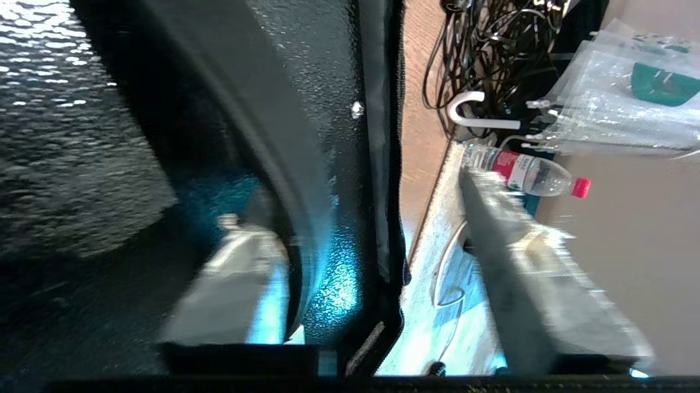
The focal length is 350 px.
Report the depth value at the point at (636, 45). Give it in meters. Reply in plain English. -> Estimated at 0.486 meters.
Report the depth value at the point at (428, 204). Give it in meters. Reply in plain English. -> Estimated at 0.669 meters.
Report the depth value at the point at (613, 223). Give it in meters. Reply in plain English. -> Estimated at 0.683 meters.
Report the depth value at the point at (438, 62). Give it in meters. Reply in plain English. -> Estimated at 0.542 meters.
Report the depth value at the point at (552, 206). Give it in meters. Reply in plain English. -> Estimated at 0.755 meters.
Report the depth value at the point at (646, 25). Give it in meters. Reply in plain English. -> Estimated at 0.654 meters.
